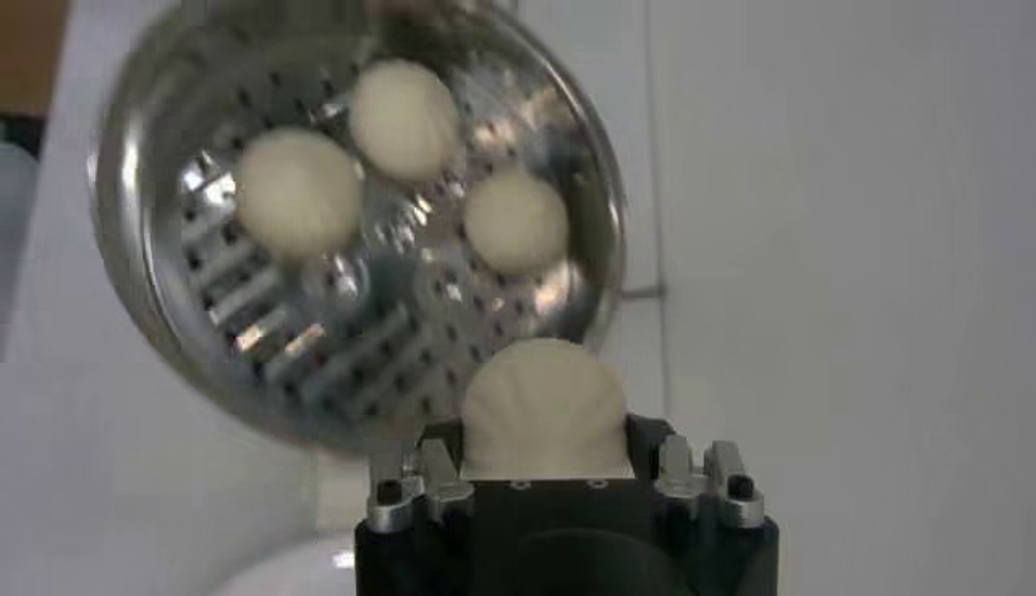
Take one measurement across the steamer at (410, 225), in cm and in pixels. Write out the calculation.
Actual span ≈ 28.7 cm
Edge pixels: (96, 225), (622, 225)
Span in pixels = 622 − 96 = 526 px
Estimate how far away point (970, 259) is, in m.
0.353
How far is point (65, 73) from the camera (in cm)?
44.9
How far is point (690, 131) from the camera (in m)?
0.609
